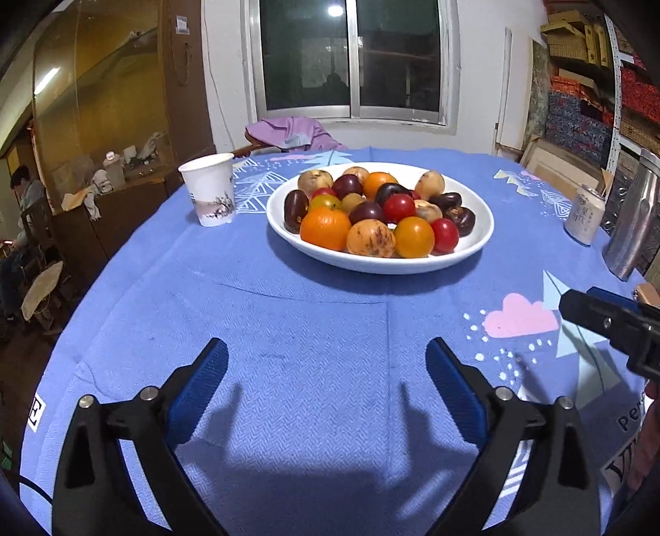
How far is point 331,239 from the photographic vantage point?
208 millimetres

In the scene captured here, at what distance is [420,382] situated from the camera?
0.464 ft

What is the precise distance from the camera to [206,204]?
28.1 cm

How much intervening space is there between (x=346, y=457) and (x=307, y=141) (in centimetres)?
107.2

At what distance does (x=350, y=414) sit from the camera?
0.13 m

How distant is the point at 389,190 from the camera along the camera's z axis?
0.25 meters

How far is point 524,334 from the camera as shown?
157mm

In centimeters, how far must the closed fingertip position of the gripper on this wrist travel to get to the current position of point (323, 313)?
6.0

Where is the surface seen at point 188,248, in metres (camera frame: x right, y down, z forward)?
(-0.160, -0.027, 0.264)

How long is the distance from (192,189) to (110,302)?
165 mm

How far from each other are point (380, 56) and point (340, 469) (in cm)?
162.1

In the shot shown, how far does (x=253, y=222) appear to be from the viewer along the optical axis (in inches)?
11.94

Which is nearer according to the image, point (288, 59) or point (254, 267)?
point (254, 267)

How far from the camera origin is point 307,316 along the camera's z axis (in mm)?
188

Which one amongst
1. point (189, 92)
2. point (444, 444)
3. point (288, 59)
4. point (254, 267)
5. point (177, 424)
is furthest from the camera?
point (288, 59)

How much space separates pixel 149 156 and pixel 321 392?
59.08 inches

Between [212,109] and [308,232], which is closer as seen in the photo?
[308,232]

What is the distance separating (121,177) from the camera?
0.83 metres

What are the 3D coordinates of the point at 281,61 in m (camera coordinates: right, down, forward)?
(-0.255, -1.200, 1.060)

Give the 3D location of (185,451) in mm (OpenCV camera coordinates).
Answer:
(-84, 107, 105)

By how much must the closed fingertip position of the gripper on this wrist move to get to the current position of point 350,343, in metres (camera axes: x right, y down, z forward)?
(0.017, 0.014, 0.038)

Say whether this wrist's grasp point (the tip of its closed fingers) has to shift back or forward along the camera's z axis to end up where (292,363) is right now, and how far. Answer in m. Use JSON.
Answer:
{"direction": "forward", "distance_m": 0.028}

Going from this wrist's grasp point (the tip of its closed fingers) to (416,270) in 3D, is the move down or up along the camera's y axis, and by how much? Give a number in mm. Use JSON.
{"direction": "up", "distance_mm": 36}

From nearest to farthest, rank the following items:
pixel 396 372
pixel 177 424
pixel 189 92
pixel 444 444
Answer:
1. pixel 177 424
2. pixel 444 444
3. pixel 396 372
4. pixel 189 92

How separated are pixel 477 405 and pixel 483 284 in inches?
6.91

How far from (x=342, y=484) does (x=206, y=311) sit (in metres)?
0.16

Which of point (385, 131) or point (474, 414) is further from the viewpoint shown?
point (385, 131)
